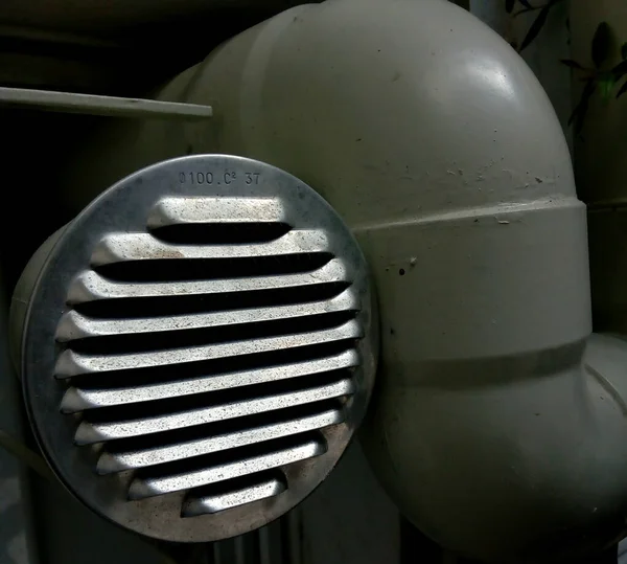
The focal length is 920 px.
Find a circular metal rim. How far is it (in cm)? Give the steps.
Position in the image: (53, 390)
Opposite edges: (157, 538), (188, 158)
Size in the image = sqrt((188 - 157)**2 + (538 - 158)**2) = 381 px
Physical size ~ 11.2 cm
Distance from the camera = focal length * physical size / size in the image = 920 * 11.2 / 381 = 27.0 cm
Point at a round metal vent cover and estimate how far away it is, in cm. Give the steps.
Position in the image: (200, 346)
Opposite edges: (137, 532), (262, 164)
Size in the image = sqrt((262 - 137)**2 + (532 - 164)**2) = 389 px
Physical size ~ 11.7 cm
Distance from the camera = focal length * physical size / size in the image = 920 * 11.7 / 389 = 27.7 cm
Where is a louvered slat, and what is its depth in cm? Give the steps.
Position in the image: (203, 384)
Opposite edges: (61, 405), (357, 361)
Size in the image = sqrt((357 - 61)**2 + (405 - 361)**2) = 299 px
Physical size ~ 8.9 cm
Distance from the camera = focal length * physical size / size in the image = 920 * 8.9 / 299 = 27.4 cm
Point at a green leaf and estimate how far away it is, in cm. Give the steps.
Position in the image: (582, 106)
Opposite edges: (575, 133), (591, 79)
Size in the image = sqrt((591 - 575)**2 + (133 - 79)**2) = 56 px
Physical size ~ 3.0 cm
Distance from the camera = focal length * physical size / size in the image = 920 * 3.0 / 56 = 49.3 cm
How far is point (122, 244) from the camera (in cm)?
26.5
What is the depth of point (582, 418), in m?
0.32
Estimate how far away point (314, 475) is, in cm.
29.9
